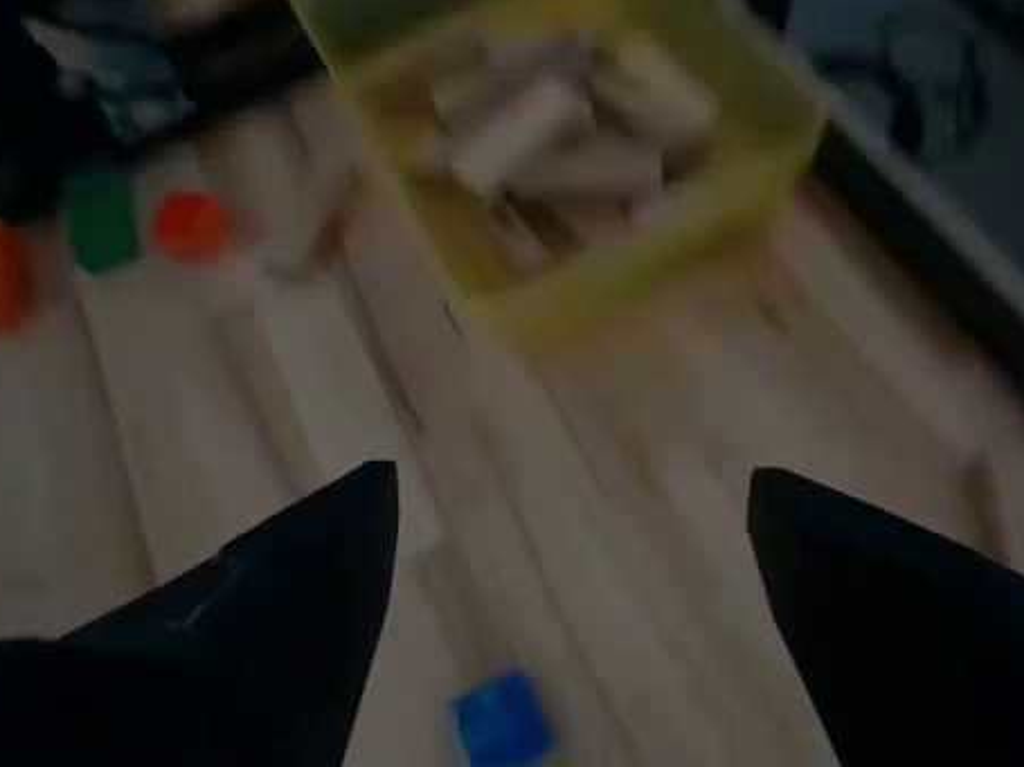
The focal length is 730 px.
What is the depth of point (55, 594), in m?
0.358
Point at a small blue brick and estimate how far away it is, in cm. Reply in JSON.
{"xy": [498, 718], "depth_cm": 28.6}
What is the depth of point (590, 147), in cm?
37.9
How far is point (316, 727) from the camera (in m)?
0.076
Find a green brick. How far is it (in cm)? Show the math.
Pixel: (97, 185)
Endpoints: (69, 224), (133, 214)
Span in pixels = √((133 − 69)² + (224 − 214)²) = 65 px
Actual span ≈ 3.9 cm
Distance = focal length × actual span ÷ span in pixels = 730 × 3.9 ÷ 65 = 43.8 cm
